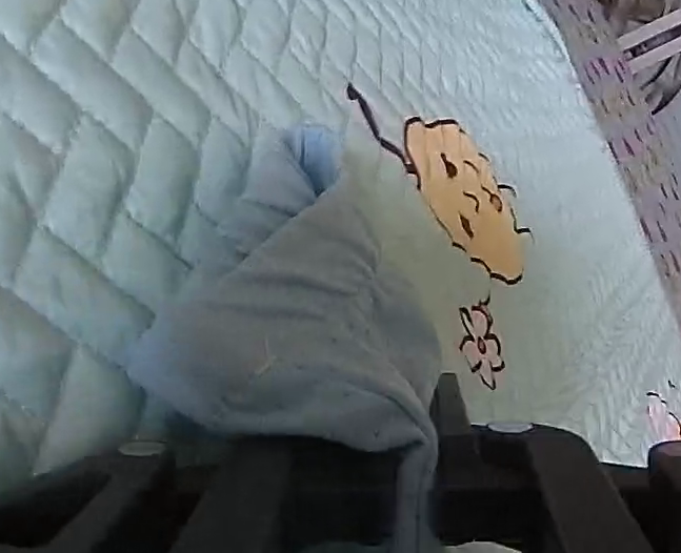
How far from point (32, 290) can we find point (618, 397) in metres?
0.333

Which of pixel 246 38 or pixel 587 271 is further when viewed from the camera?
pixel 587 271

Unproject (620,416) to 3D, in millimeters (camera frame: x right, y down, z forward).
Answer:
(140, 73, 375)

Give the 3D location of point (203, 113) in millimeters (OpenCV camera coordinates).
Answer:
(-33, -38, 181)

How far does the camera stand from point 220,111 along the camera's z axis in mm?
187

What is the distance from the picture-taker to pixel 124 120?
0.156 meters

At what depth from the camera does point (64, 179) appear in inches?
5.40

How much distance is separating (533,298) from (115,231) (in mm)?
225

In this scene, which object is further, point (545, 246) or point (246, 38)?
point (545, 246)

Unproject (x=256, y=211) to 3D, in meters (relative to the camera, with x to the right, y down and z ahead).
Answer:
(-0.020, -0.015, 0.184)

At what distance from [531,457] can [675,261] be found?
2.554 ft

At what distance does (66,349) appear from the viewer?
4.89 inches

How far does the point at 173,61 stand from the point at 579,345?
0.254m

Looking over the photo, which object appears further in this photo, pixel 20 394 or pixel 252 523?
pixel 20 394

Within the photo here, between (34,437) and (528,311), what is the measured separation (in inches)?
9.55

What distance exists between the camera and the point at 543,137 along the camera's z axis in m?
0.458

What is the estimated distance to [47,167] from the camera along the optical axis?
0.440 feet

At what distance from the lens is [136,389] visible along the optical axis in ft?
0.438

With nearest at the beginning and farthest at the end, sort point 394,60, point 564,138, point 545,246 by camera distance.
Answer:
point 394,60 → point 545,246 → point 564,138

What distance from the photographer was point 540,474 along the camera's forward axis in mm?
92

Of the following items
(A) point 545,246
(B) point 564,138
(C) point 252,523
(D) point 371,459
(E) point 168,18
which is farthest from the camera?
(B) point 564,138

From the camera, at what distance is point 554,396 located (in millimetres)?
306

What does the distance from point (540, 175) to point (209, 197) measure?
286mm
